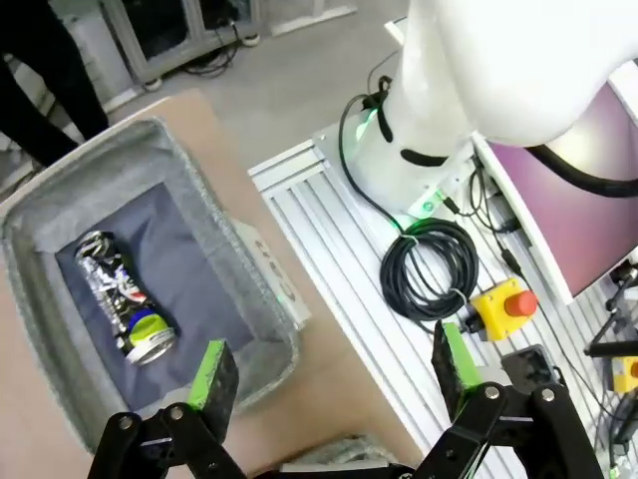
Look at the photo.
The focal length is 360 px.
the dark can range from camera: 0.302 m
